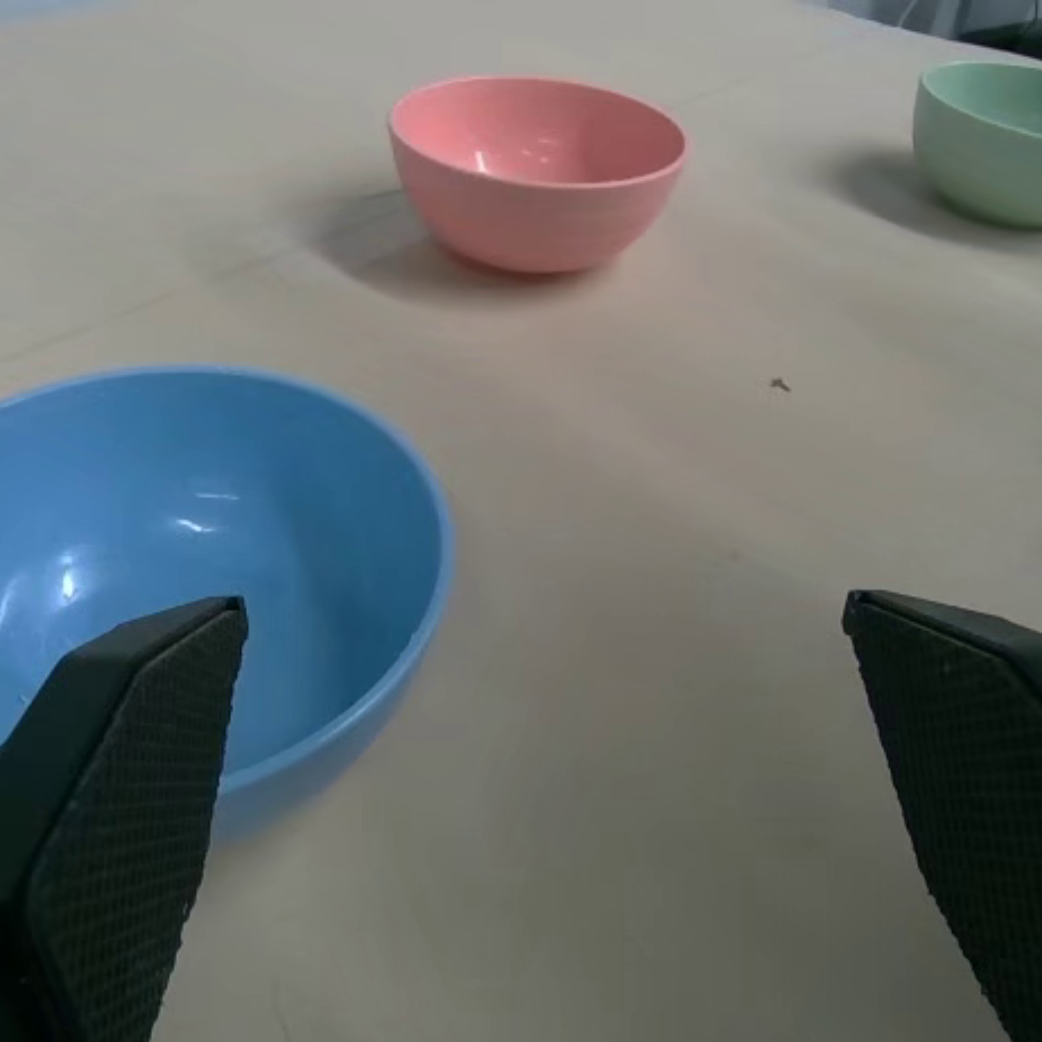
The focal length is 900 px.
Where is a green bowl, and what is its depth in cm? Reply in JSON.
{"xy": [1036, 148], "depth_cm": 41.0}
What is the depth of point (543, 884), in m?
0.20
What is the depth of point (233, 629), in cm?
10.0
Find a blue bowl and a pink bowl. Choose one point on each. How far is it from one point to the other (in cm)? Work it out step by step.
Blue bowl: at (91, 502), depth ≈ 24.4 cm
Pink bowl: at (498, 157), depth ≈ 42.5 cm
Gap in the image plane ≈ 21.1 cm
Depth gap = 42.5 - 24.4 = 18.1 cm
Total distance = √(gap in the image plane² + depth gap²) = √(21.1² + 18.1²) = 27.8 cm
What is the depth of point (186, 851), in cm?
8.2
